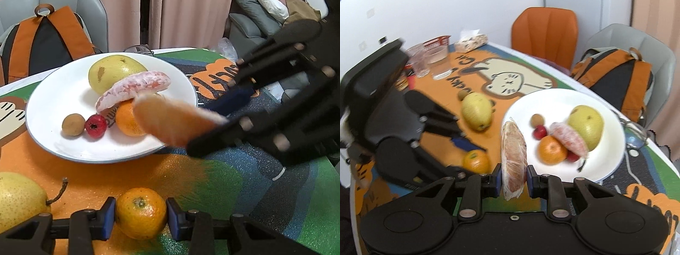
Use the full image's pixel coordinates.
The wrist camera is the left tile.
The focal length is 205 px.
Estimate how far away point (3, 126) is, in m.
0.254
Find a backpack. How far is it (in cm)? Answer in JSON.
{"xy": [42, 39], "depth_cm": 47.9}
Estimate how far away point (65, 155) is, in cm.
17.4
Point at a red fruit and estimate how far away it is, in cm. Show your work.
Position in the image: (95, 126)
Edge pixels: (88, 134), (104, 118)
Span in pixels = √((104 - 88)² + (134 - 118)²) = 23 px
True span ≈ 2.6 cm
Depth = focal length · true span / span in pixels = 205 · 2.6 / 23 = 23.2 cm
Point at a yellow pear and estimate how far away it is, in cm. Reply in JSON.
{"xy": [7, 201], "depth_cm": 13.2}
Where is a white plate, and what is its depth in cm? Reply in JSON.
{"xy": [56, 124], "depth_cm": 23.4}
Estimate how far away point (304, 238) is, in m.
0.163
